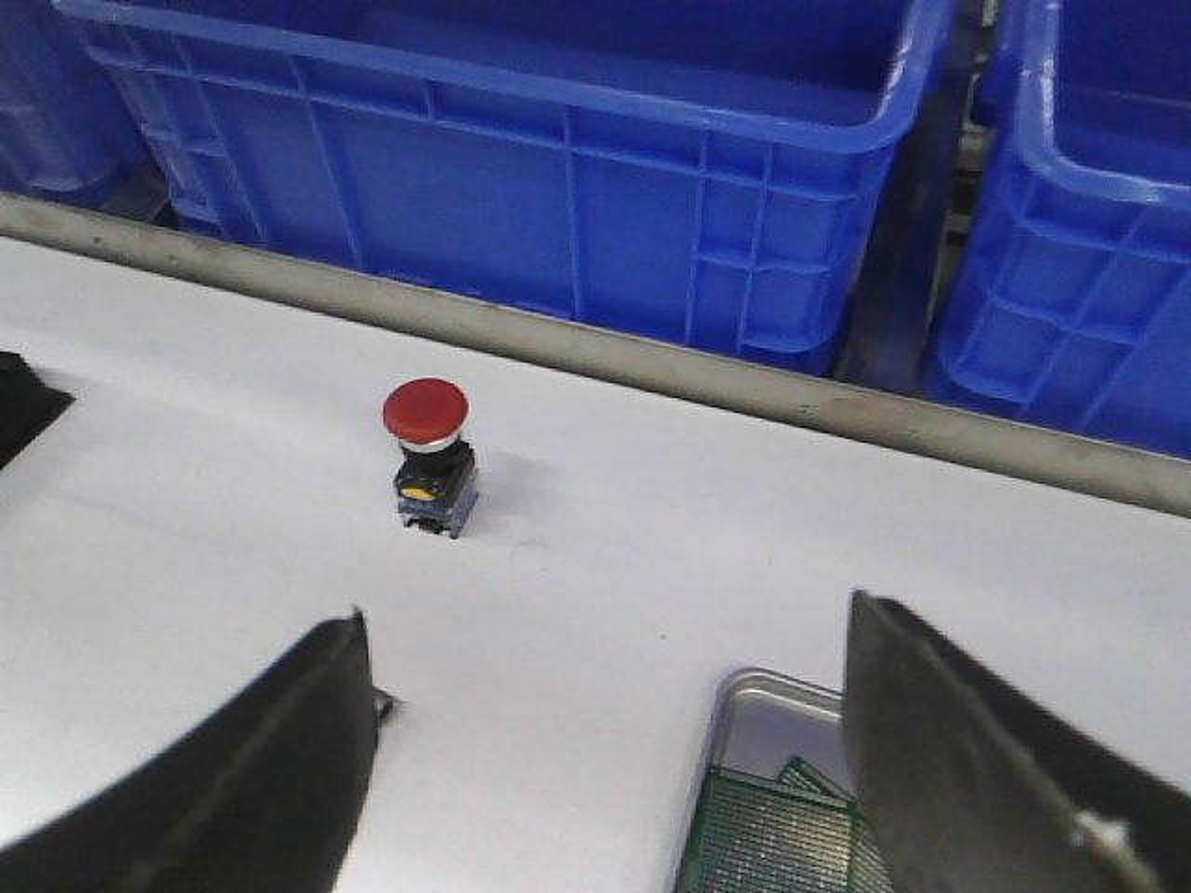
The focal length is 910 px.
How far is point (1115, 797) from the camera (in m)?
0.07
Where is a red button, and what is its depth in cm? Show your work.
Pixel: (428, 408)
Edges: (384, 411), (468, 411)
Size in pixels = 468 - 384 = 84 px
Physical size ≈ 3.7 cm
Distance from the camera = focal length * physical size / size in pixels = 910 * 3.7 / 84 = 40.1 cm
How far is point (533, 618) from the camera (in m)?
0.42
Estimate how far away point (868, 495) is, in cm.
47.1
